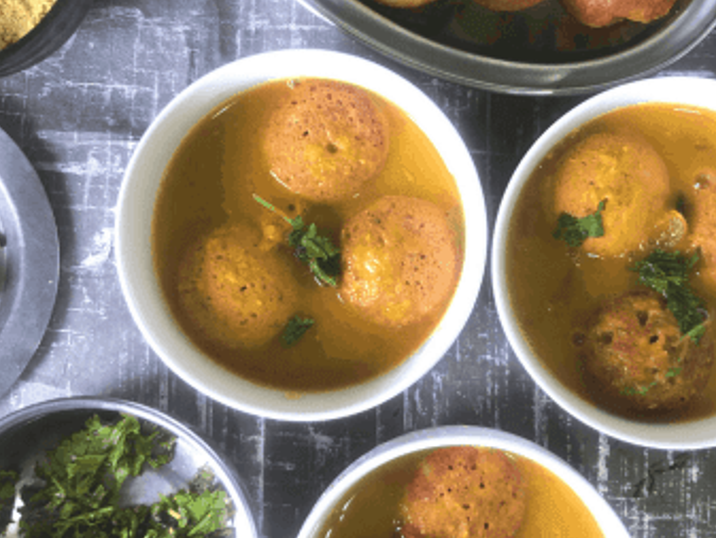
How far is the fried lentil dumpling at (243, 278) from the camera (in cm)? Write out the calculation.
Endpoints: (236, 223), (236, 348)
Actual span ≈ 4.4 cm
Apparent span = 348 - 223 = 125 px
Focal length ≈ 1450 px
Depth = focal length · actual span / apparent span = 1450 · 4.4 / 125 = 51.0 cm
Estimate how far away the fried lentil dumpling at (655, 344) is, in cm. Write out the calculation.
Endpoints: (583, 350), (712, 350)
Actual span ≈ 4.5 cm
Apparent span = 712 - 583 = 129 px
Depth = focal length · actual span / apparent span = 1450 · 4.5 / 129 = 50.6 cm
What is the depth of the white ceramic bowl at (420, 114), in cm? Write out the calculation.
Endpoints: (114, 234), (488, 234)
Actual span ≈ 13.0 cm
Apparent span = 488 - 114 = 374 px
Depth = focal length · actual span / apparent span = 1450 · 13.0 / 374 = 50.4 cm
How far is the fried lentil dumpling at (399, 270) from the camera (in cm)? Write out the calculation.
Endpoints: (399, 195), (399, 328)
Actual span ≈ 4.6 cm
Apparent span = 328 - 195 = 133 px
Depth = focal length · actual span / apparent span = 1450 · 4.6 / 133 = 50.2 cm
